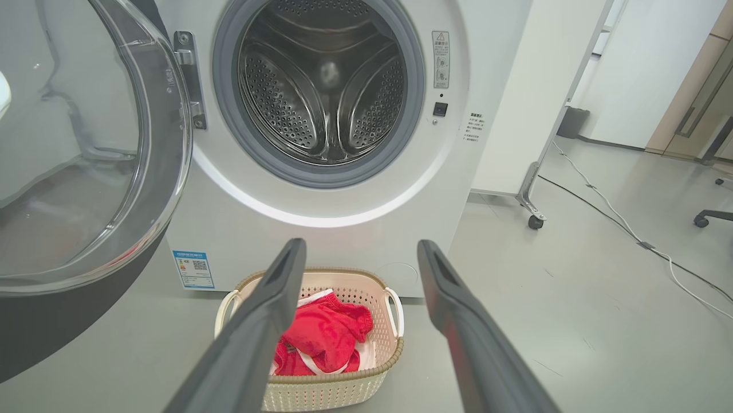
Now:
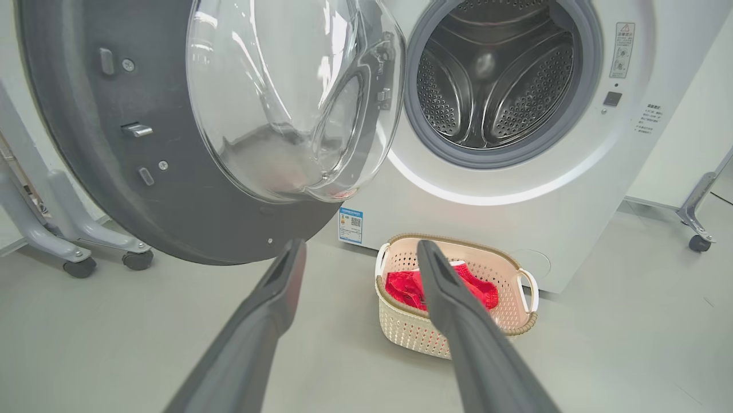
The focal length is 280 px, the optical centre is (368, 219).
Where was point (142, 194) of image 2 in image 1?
out of view
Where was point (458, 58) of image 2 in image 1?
[301, 66]
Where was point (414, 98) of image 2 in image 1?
[236, 115]
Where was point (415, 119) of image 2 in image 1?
[244, 138]
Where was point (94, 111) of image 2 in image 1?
out of view
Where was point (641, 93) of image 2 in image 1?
[464, 102]
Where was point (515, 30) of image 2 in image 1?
[353, 38]
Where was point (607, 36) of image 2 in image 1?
[425, 46]
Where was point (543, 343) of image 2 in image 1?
[423, 352]
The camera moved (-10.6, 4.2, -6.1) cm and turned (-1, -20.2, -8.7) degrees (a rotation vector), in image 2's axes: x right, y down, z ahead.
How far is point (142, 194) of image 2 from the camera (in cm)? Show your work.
Match in image 1: out of view, so can't triangulate
Depth ≈ 21.1 cm
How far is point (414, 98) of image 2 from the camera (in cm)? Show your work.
Match in image 1: (236, 115)
Lens distortion: small
Corrected for the turn = (236, 115) rotated by (1, 20.2, 8.7) degrees = (358, 108)
Shift in x = 358 - 414 = -56 px
Pixels from centre = 358 - 368 = -10 px
Depth = (focal length * move right - pixels from centre * move ahead) / shift = (280 * (-10.6) - (-10) * (-6.1)) / (-56) = (-2968 - 61) / (-56) = -3029 / (-56) = 54.1 cm
